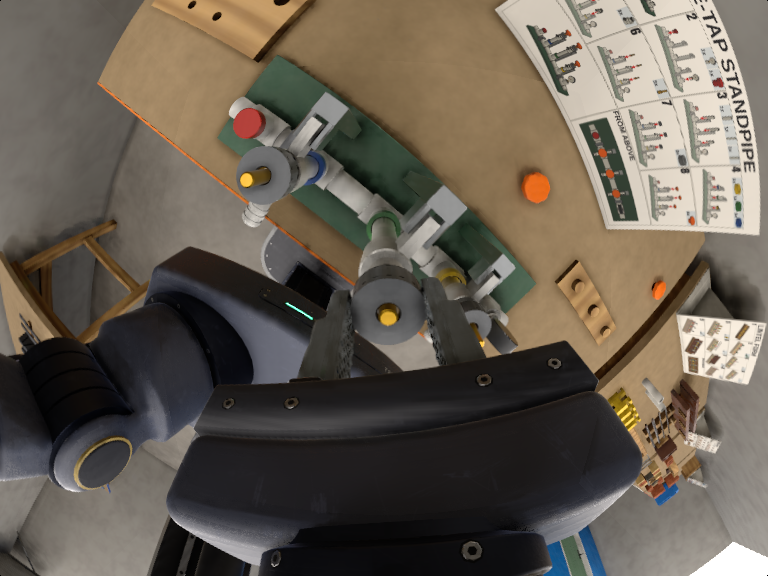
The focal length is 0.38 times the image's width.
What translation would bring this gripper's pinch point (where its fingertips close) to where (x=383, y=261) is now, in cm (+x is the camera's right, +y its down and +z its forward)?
(-0.2, -2.4, 2.4)

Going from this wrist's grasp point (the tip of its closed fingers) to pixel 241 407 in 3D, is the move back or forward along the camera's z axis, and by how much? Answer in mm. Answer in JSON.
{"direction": "back", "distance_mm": 94}

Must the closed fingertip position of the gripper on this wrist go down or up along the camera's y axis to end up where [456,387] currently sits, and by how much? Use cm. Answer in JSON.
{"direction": "down", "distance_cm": 1.8}

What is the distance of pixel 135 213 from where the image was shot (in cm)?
113.0

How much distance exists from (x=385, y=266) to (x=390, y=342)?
1.65 inches

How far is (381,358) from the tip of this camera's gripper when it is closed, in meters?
0.227

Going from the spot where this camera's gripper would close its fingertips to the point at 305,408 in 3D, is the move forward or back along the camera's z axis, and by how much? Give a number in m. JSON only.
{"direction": "back", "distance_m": 0.096}

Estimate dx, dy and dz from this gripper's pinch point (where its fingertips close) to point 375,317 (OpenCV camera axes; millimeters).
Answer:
(-6, 9, -13)

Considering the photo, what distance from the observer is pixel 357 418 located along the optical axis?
6.3cm

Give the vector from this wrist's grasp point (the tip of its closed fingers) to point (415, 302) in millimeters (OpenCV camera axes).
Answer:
(14, 1, -16)

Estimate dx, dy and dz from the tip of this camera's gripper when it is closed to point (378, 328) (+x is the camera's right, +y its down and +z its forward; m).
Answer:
(-0.005, 0.015, -0.010)

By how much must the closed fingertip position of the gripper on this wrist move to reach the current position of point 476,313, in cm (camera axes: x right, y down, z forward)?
(8.5, 1.7, 9.7)

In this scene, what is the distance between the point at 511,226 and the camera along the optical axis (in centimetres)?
42.1

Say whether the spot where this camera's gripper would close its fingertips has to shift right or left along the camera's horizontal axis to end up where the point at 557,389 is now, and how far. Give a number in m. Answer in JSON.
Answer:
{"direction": "right", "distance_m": 0.040}

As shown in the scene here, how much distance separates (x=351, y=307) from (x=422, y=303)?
3.7cm

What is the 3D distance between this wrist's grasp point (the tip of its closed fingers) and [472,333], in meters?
0.067

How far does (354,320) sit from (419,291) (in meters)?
0.037

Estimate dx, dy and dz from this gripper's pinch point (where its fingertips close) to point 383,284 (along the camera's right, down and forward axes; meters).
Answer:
(-0.002, -0.008, -0.021)

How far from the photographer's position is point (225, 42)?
26.4cm

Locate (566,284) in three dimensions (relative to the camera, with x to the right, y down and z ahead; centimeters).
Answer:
(33.2, -0.6, 45.4)
